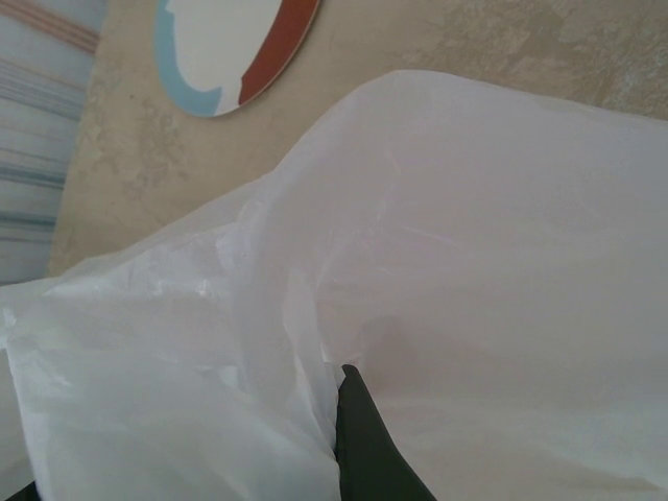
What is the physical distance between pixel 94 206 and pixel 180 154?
0.19 m

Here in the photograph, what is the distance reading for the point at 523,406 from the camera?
21.8 cm

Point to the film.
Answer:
(470, 261)

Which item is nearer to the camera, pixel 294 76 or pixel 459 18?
pixel 459 18

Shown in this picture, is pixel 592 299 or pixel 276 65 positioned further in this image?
pixel 276 65

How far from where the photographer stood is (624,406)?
0.20 meters

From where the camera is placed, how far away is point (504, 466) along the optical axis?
8.12 inches

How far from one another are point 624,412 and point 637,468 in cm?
2.5

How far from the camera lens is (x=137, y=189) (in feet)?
1.67

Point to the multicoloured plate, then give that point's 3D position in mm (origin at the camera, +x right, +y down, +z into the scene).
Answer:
[261,41], at (-68, -201, 397)

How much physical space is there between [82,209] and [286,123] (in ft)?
1.24

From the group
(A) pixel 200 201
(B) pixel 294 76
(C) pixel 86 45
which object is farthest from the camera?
(C) pixel 86 45

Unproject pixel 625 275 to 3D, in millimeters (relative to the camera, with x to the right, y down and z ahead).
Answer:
(158, 14, 218)

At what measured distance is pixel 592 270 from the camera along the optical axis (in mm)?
224

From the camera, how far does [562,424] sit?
209 millimetres

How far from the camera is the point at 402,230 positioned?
0.873 feet

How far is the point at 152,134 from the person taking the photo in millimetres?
497

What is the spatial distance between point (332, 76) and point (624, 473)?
33.0 centimetres

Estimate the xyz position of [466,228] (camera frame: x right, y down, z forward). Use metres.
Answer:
(0.083, -0.012, 0.253)
